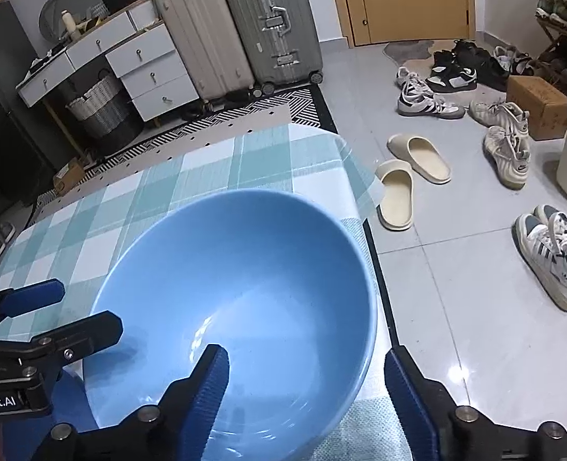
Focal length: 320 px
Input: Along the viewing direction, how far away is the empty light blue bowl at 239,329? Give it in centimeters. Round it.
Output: roughly 22 centimeters
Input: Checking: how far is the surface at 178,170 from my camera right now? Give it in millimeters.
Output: roughly 457 millimeters
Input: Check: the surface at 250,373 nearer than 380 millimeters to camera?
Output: yes
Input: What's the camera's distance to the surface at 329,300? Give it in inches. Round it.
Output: roughly 8 inches
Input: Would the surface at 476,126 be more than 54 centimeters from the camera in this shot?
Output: yes
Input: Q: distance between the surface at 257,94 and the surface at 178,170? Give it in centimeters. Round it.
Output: roughly 143 centimeters
